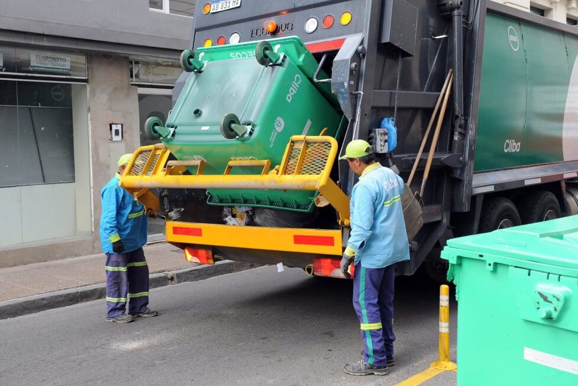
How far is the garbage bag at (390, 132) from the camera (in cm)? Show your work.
Edge pixels: (385, 117), (394, 150)
Physical size: about 25.7 cm
Apparent size = sqrt((394 - 385)^2 + (150 - 117)^2) = 34 px
Focal length: about 650 px
Distance = focal length * physical size / apparent size = 650 * 25.7 / 34 = 491.3 cm
